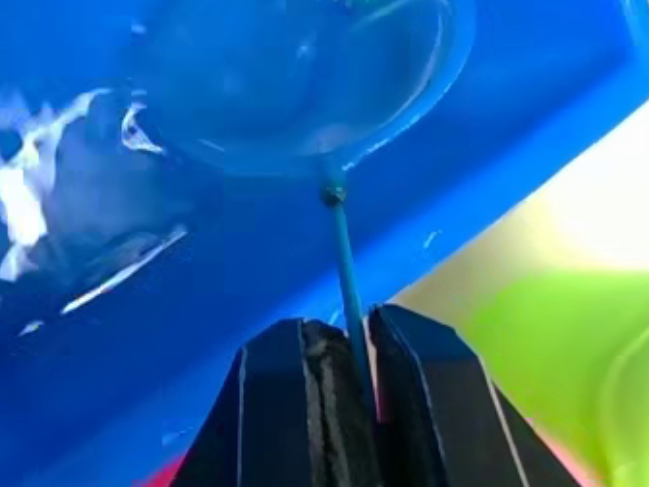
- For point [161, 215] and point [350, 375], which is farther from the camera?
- point [161, 215]
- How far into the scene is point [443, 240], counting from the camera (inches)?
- around 6.4 inches
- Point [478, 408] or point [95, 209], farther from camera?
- point [95, 209]
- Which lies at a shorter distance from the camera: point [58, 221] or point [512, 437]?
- point [512, 437]
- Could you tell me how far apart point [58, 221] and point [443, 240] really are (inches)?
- around 3.3 inches
